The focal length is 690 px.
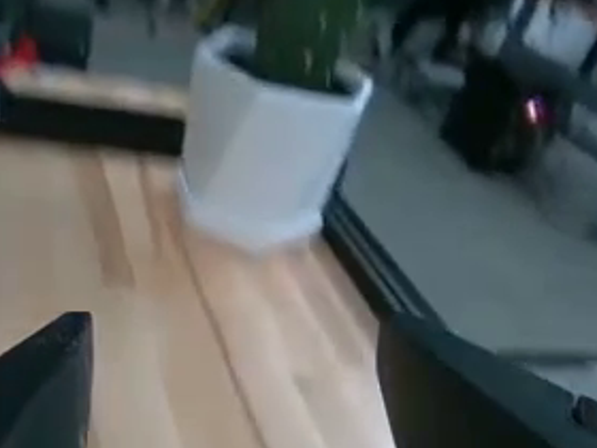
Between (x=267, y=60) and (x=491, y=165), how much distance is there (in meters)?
3.193

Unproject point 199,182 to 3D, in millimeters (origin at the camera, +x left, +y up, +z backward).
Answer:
(80, 33, -551)

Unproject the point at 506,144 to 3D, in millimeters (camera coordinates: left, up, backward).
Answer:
(-969, 381, -3514)

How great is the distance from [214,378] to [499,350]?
195.0cm

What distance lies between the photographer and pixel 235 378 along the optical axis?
0.429m

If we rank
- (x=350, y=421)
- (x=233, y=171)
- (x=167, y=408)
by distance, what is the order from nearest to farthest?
(x=167, y=408) → (x=350, y=421) → (x=233, y=171)

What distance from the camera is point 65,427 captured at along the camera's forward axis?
0.273ft

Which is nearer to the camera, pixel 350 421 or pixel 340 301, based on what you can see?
pixel 350 421

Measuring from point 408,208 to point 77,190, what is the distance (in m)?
2.474

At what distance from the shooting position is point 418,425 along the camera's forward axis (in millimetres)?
97

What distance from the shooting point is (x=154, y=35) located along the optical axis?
11.948ft

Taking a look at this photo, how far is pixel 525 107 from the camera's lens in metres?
3.447

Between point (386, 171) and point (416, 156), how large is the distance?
1.157 ft

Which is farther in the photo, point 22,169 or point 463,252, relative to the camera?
point 463,252

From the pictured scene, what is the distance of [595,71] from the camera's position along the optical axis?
3798 millimetres

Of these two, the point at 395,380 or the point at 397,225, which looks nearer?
the point at 395,380

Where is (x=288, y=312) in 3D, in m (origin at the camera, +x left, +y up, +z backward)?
(0.009, -0.064, -0.510)

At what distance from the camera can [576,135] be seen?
364.5 centimetres

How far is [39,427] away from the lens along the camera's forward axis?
0.236ft

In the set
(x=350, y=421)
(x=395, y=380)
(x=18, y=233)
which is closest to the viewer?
(x=395, y=380)

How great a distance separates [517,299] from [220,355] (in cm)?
226.5

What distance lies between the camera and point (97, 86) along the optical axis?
2.403 feet

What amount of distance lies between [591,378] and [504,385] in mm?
2394
